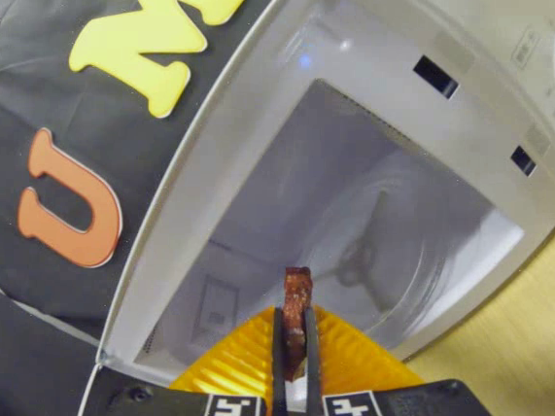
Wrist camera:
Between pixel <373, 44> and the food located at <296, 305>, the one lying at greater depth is the food located at <296, 305>.
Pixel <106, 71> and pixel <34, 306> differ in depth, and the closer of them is pixel <106, 71>.
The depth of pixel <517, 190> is 0.145 m.
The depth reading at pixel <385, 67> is 0.107 m.
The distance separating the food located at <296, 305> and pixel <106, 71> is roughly 0.638 m.
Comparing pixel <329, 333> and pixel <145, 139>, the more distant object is pixel <145, 139>.
